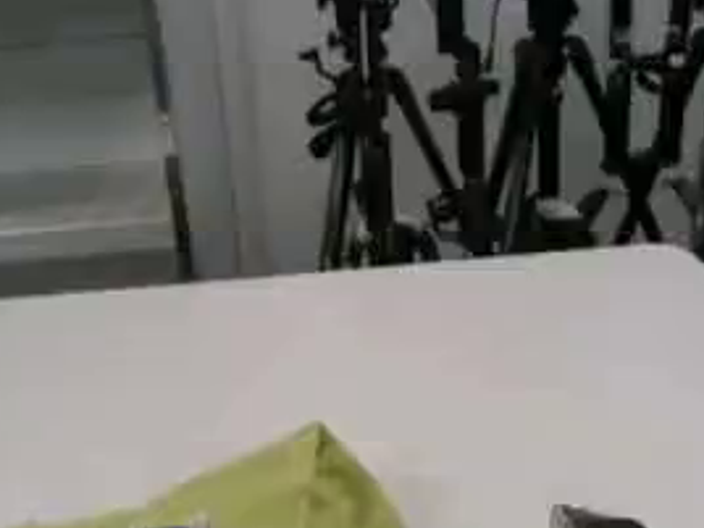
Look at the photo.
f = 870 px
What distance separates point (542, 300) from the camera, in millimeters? Maybe 621mm.
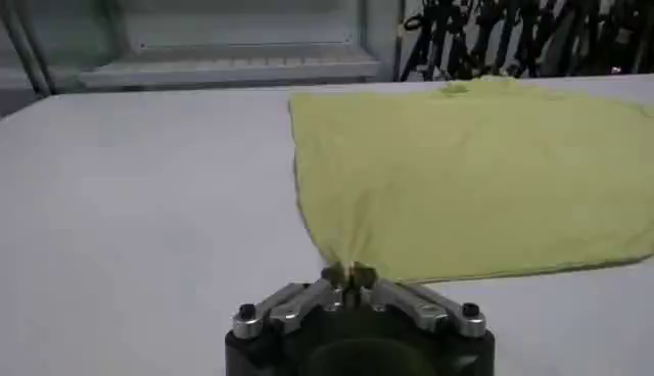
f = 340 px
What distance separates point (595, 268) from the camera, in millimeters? Maybe 237mm.
